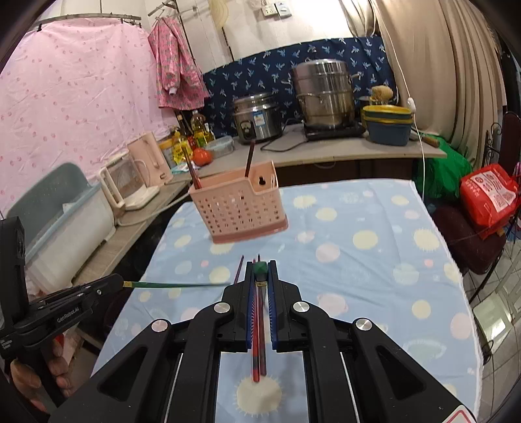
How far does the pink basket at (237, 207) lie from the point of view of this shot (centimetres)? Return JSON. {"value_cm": 42.3}
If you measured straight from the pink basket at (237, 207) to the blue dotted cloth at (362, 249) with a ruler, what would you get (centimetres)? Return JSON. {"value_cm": 26.5}
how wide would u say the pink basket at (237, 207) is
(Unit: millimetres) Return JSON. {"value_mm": 182}
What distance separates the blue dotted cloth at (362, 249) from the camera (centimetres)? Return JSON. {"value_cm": 34.5}
